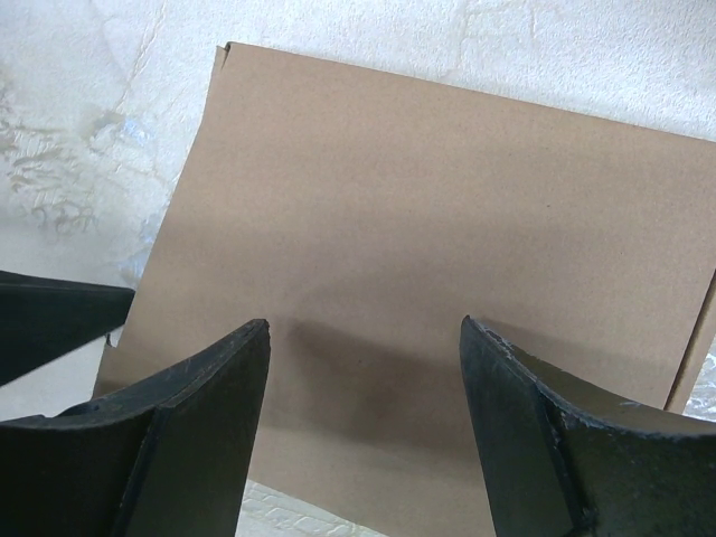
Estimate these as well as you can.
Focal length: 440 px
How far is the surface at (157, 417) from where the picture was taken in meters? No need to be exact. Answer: 0.07
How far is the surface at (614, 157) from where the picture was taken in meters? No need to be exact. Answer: 0.14
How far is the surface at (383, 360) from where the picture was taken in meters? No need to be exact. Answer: 0.16
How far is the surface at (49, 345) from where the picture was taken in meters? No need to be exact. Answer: 0.18
